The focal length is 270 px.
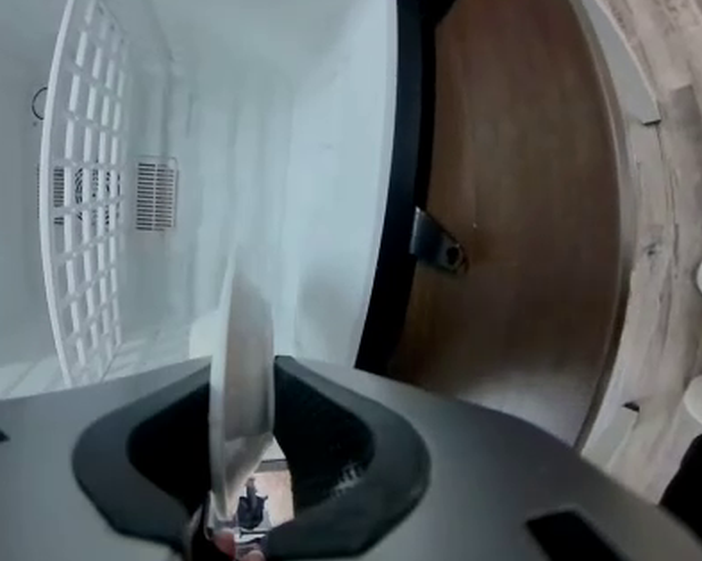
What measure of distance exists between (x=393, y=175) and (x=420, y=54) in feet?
0.281

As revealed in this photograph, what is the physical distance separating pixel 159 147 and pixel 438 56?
0.315 meters

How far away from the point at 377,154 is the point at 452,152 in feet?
0.179

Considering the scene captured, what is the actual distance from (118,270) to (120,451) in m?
0.288

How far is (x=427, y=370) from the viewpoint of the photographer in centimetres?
20.3

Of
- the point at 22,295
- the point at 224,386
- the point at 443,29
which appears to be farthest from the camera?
the point at 22,295

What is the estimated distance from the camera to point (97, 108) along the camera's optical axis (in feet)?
0.411

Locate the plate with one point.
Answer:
(238, 351)

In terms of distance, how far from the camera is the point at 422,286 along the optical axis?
20.7 cm

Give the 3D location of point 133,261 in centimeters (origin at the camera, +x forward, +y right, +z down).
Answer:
(27.7, -28.0, -1.5)

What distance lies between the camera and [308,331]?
0.254 meters

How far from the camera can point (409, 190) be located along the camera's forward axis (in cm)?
17.3

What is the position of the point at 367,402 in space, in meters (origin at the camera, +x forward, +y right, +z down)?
(0.078, 0.006, 0.035)

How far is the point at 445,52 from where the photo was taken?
0.158m

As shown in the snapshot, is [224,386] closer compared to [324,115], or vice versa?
[224,386]

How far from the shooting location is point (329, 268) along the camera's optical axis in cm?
22.2

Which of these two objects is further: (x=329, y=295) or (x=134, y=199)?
(x=134, y=199)

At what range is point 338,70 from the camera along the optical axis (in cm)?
18.5
